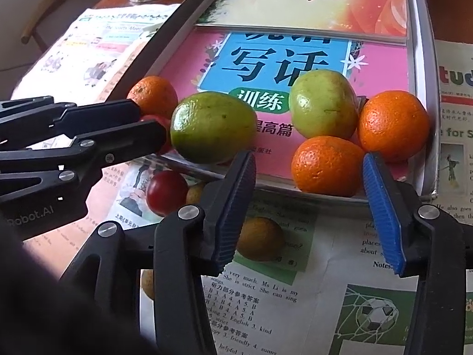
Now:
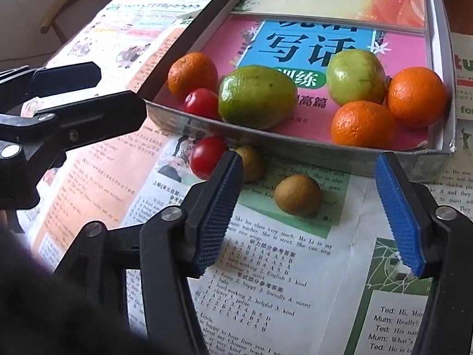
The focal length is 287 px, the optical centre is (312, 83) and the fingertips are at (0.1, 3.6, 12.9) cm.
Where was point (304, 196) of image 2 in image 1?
[265, 240]
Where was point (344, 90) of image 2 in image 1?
[306, 121]
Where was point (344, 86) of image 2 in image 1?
[306, 117]
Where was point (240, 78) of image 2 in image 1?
[192, 108]
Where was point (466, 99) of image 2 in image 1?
[453, 119]
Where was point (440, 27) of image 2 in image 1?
[423, 35]
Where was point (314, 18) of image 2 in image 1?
[283, 29]
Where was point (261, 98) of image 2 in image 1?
[212, 132]
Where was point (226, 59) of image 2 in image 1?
[188, 78]
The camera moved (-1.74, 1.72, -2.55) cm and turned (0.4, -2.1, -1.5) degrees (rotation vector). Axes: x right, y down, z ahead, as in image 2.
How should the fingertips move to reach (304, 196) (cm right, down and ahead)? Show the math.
Same point in image 1: (265, 240)
Lens distortion: too large to triangulate
Estimated depth ≈ 15.0 cm
Right of the camera ≈ -0.4 cm
Down from the camera ≈ 6.3 cm
From the fingertips = (right, down, depth) - fingertips = (-0.4, 6.3, 15.0) - (0.1, 3.6, 12.9) = (-0.5, 2.7, 2.1) cm
Would closing now pinch that exact spot? no
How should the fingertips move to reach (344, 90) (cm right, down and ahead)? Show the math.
Same point in image 1: (306, 121)
Lens distortion: small
With the camera's turn undone = (306, 121) rotated by (-0.4, 2.1, 1.5) degrees = (315, 123)
Parallax in y = 123 - 90 = 33 px
Pixels from centre = 123 - 83 = 40 px
Depth = (focal length × move down - pixels from centre × move ahead) / parallax = (287 × 1.72 - 40 × (-2.55)) / 33 = (493.64 - (-102)) / 33 = 595.64 / 33 = 18.0 cm
Right of the camera = (x - centre x) × depth / focal length = (344 - 312) × 18.0 / 287 = 2.0 cm
Down from the camera = (y - centre y) × depth / focal length = (90 - 83) × 18.0 / 287 = 0.4 cm
From the fingertips = (right, down, depth) - fingertips = (2.0, 0.4, 18.0) - (0.1, 3.6, 12.9) = (1.9, -3.2, 5.1) cm
Would closing now pinch that exact spot? no
